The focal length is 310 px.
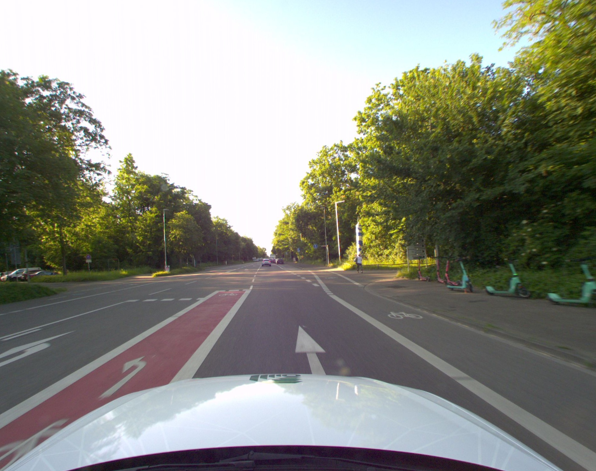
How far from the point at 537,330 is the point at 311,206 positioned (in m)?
44.8

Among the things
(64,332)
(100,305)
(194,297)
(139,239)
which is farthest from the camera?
(139,239)

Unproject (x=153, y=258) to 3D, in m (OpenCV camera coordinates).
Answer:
(-25.42, 4.05, 52.46)

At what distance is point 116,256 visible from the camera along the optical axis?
55.9 meters

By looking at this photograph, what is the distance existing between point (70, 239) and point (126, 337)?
145 feet

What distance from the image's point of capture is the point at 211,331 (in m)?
6.29

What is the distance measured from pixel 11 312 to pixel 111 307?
388 cm

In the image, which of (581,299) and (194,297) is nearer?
(581,299)

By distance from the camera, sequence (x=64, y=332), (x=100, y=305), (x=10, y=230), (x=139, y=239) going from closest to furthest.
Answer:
1. (x=64, y=332)
2. (x=100, y=305)
3. (x=10, y=230)
4. (x=139, y=239)

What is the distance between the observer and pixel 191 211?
52.7 metres

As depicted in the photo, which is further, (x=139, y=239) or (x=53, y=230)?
(x=139, y=239)

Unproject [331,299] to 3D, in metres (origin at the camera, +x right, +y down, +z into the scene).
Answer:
(1.13, 2.25, 11.12)

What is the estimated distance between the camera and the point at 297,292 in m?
13.0

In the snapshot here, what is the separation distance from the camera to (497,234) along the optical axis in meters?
13.6

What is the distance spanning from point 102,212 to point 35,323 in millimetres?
40428

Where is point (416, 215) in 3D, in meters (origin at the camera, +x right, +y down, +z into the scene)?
(4.85, -0.78, 13.60)

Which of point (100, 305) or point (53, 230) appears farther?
point (53, 230)

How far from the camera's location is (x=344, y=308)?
361 inches

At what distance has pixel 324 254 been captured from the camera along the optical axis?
5152 centimetres

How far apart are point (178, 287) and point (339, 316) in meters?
12.0

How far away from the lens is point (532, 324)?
253 inches

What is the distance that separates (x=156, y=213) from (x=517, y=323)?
54.9m

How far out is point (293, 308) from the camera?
9.10 m
